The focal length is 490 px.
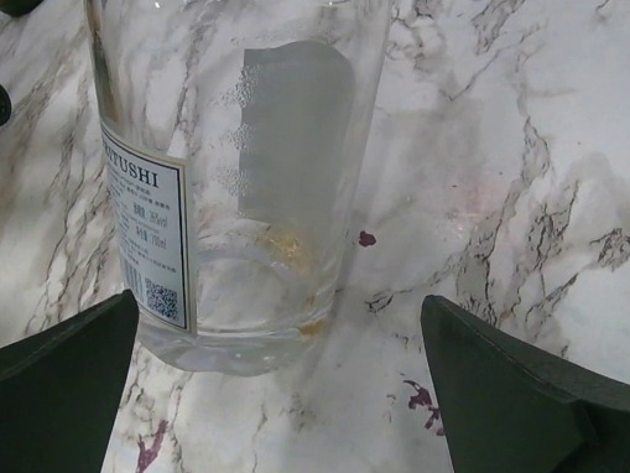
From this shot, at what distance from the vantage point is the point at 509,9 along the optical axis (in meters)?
0.272

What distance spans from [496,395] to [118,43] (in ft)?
0.409

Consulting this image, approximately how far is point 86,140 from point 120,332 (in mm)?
269

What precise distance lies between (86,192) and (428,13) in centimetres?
25.2

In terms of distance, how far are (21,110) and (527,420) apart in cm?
45.7

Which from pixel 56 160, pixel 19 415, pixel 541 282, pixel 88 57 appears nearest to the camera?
pixel 19 415

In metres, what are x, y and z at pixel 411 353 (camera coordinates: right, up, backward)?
(0.041, -0.050, -0.209)

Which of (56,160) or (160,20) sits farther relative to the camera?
(56,160)

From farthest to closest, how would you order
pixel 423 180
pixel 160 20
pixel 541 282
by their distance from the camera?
pixel 423 180
pixel 541 282
pixel 160 20

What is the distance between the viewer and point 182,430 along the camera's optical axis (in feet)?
0.754

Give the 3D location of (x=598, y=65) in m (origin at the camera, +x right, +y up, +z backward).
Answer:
(0.137, 0.083, -0.239)

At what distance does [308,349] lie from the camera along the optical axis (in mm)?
224

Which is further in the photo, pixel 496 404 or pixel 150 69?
pixel 150 69

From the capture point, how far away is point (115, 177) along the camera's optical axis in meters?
0.143

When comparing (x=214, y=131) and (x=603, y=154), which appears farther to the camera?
(x=603, y=154)

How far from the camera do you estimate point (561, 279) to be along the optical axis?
0.202 metres

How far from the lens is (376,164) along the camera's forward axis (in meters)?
0.258

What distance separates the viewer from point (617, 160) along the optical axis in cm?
21.6

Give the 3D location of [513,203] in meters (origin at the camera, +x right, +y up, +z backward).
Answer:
(0.090, 0.015, -0.223)

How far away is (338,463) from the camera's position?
20.0 centimetres

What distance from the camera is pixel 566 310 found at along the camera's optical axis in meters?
0.196

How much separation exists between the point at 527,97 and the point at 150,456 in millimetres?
256

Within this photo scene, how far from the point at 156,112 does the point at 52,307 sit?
218 millimetres
